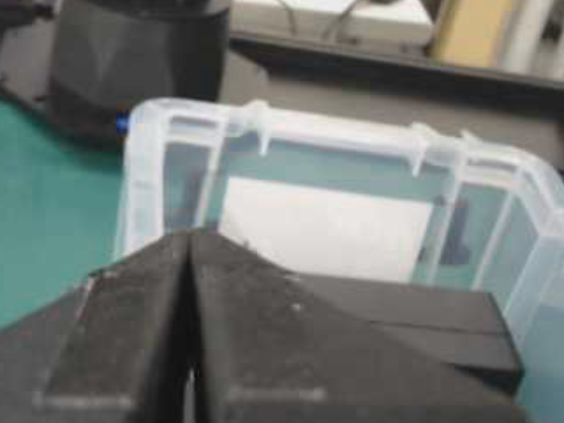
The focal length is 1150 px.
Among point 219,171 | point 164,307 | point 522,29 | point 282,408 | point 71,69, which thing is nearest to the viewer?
point 282,408

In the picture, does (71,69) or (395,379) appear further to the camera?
(71,69)

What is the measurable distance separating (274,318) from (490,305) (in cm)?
38.8

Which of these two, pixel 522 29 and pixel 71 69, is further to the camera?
pixel 522 29

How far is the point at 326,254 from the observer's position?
53.2 centimetres

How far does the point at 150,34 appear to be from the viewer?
0.715 meters

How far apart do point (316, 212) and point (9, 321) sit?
6.89 inches

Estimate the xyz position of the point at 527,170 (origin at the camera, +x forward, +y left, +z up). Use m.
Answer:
(0.505, -0.106, 0.018)

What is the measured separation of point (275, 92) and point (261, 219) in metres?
0.340

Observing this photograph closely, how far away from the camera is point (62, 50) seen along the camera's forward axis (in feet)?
2.440

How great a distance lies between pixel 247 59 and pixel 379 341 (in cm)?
78.9

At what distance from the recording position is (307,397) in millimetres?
95

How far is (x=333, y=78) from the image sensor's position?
88.9cm

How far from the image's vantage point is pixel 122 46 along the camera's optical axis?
2.353 feet

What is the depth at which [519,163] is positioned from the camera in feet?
1.670

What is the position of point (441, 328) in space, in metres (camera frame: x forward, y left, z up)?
(0.468, -0.064, -0.047)

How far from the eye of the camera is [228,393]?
0.310ft

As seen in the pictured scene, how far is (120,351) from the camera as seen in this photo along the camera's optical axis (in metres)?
0.106

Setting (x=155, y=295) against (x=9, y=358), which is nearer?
(x=9, y=358)

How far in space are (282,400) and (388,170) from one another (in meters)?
0.425

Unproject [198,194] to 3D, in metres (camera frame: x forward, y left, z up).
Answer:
(0.511, 0.037, 0.007)

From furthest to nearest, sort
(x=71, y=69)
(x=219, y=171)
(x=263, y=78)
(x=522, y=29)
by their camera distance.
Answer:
1. (x=522, y=29)
2. (x=263, y=78)
3. (x=71, y=69)
4. (x=219, y=171)

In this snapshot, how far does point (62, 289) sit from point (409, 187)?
20.1 cm
